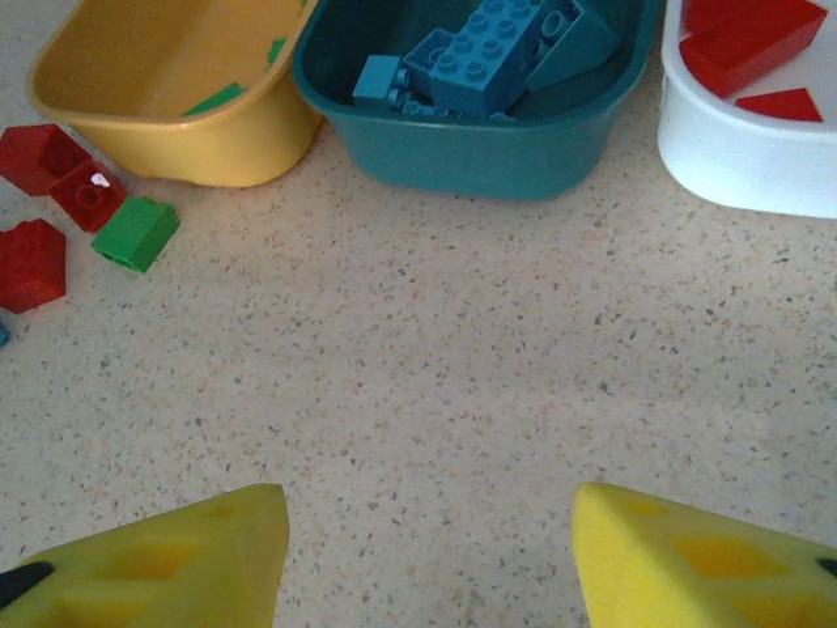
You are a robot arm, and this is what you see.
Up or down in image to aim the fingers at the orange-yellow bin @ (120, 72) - up
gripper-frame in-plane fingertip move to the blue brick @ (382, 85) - 23 mm left, 63 mm up
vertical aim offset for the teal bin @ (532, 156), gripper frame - 37 mm up
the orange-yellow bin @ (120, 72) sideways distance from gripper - 200 mm left
